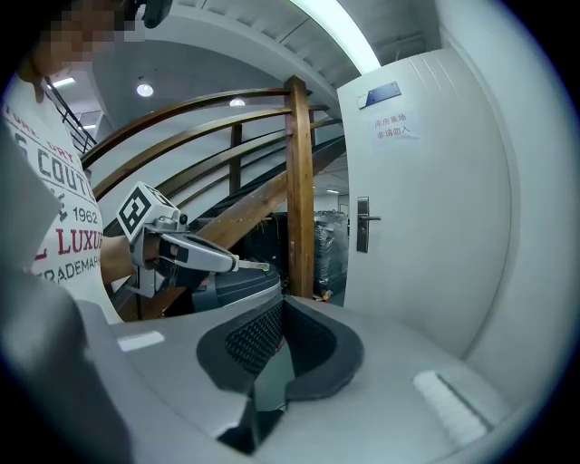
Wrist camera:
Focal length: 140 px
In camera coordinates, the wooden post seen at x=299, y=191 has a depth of 990 millimeters.
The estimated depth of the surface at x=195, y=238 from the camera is 208 millimeters.
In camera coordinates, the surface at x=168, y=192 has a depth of 519 millimeters.
